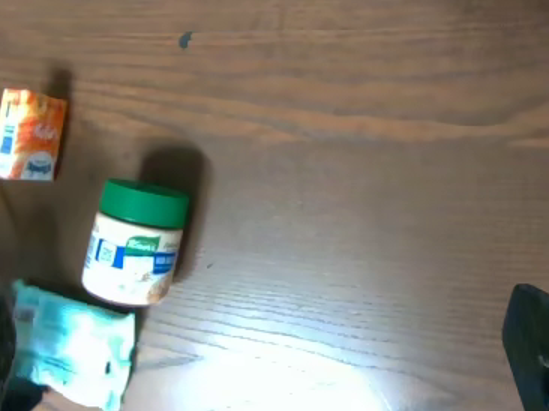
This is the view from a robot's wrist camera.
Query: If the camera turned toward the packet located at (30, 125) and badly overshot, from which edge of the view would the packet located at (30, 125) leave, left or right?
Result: right
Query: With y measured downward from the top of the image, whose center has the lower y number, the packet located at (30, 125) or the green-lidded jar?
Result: the packet
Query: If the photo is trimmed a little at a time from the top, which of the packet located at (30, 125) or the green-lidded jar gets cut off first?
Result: the packet
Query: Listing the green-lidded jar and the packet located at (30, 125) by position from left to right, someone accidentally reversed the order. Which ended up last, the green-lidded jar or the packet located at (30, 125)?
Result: the packet
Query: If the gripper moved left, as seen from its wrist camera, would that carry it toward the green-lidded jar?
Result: yes
